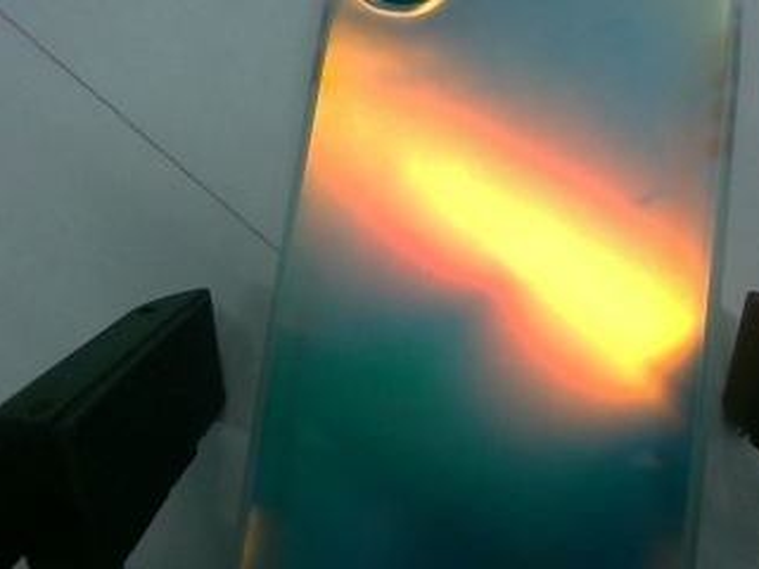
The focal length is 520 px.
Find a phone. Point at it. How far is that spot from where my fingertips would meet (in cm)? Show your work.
Where the fingertips would meet: pixel (464, 314), depth ≈ 11.2 cm
Phone: pixel (492, 285), depth ≈ 9.2 cm
Ahead = object depth − fingertip depth = 9.2 − 11.2 = -2.0 cm
Right of the fingertips ≈ 0.3 cm
Down from the fingertips ≈ -0.6 cm
Distance = √(ahead² + right² + down²) = √((-2.0)² + 0.3² + (-0.6)²) = 2.1 cm
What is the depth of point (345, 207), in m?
0.097
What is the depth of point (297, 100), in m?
0.100
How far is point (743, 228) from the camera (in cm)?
9.7
